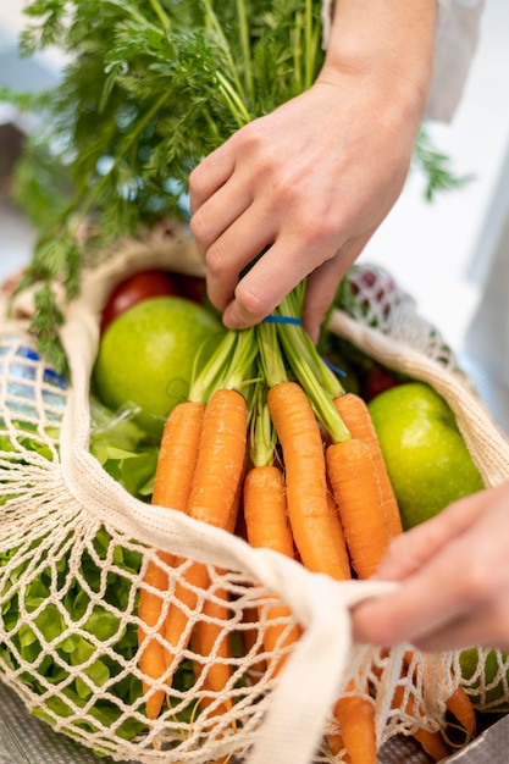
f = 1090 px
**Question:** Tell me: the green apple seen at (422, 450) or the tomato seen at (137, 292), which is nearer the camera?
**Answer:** the green apple

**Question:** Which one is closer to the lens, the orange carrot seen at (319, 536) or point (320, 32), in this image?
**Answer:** the orange carrot seen at (319, 536)

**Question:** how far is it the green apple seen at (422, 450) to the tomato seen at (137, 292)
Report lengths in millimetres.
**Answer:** 199 mm

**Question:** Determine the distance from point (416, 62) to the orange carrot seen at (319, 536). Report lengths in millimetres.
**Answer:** 228 mm

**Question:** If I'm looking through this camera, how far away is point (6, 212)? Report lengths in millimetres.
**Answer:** 853 mm

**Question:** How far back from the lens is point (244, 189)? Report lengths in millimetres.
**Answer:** 484 mm

